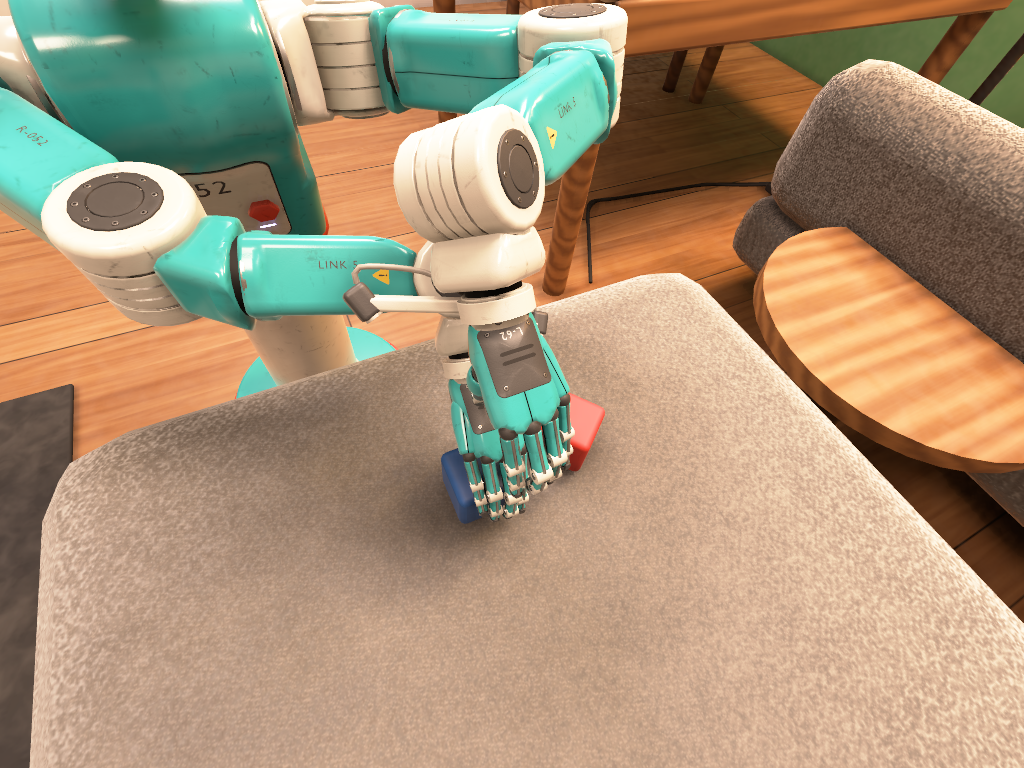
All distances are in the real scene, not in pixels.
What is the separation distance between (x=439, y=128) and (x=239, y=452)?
0.34 meters

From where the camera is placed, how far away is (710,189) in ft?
5.81

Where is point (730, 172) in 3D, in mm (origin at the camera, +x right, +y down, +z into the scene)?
(866, -838, 1851)

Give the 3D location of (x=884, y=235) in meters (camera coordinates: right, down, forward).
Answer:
(0.709, -0.283, 0.889)

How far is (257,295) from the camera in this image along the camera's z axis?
0.29 meters

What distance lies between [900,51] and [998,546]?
7.199 ft

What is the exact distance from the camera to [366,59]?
0.42 meters

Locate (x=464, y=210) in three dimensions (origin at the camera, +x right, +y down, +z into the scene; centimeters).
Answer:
(-2.3, -8.2, 22.2)

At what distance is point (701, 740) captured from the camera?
0.33 m

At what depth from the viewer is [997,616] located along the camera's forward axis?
1.296ft

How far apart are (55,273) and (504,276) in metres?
1.64

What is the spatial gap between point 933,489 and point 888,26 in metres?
2.18

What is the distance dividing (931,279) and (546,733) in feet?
3.27

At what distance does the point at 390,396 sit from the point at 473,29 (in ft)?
1.04

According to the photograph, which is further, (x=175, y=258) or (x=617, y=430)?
(x=617, y=430)

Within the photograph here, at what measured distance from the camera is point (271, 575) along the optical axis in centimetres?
36.3

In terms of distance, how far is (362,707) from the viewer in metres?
0.32

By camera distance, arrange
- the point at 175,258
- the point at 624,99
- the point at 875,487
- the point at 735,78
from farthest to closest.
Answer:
the point at 735,78 > the point at 624,99 > the point at 875,487 > the point at 175,258

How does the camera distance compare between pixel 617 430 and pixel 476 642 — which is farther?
pixel 617 430

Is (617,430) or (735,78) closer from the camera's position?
(617,430)

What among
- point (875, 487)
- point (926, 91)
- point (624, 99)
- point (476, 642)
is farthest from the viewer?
point (624, 99)

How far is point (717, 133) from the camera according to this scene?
202.3cm

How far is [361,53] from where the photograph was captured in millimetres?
412
